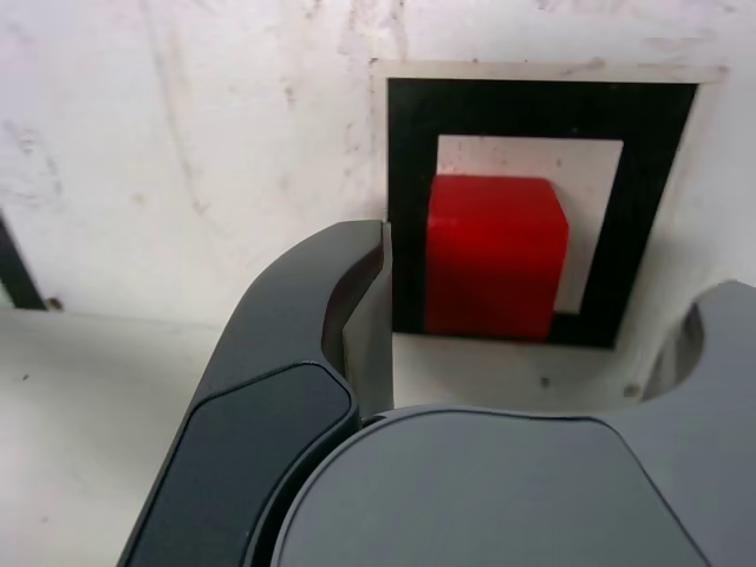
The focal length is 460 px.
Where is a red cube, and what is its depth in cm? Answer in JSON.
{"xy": [497, 229], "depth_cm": 12.8}
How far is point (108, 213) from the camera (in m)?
0.194
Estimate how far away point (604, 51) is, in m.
0.140
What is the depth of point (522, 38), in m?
0.141
